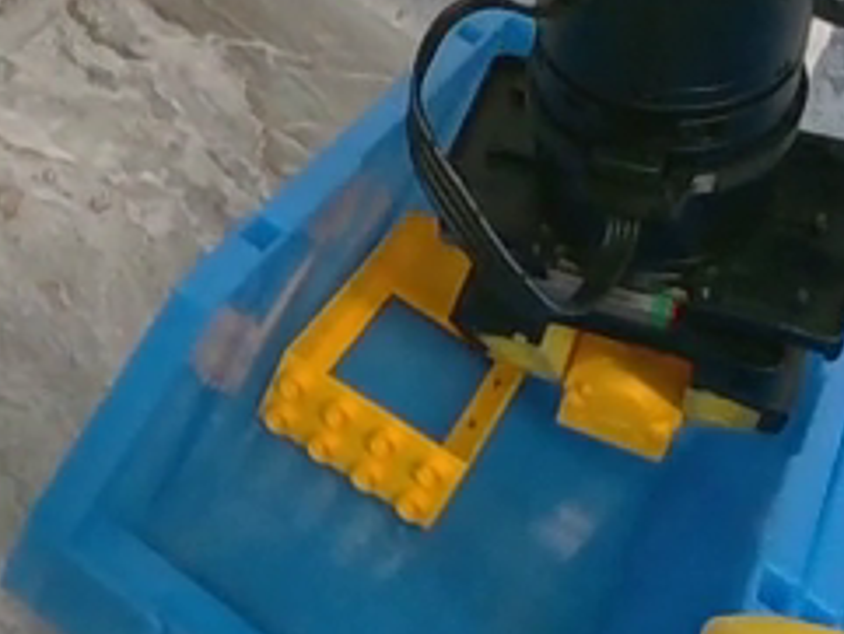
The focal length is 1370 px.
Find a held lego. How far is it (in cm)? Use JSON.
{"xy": [618, 397], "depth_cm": 35.6}
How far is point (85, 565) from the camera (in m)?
0.318
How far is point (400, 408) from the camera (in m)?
0.454
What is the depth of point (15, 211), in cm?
47.1
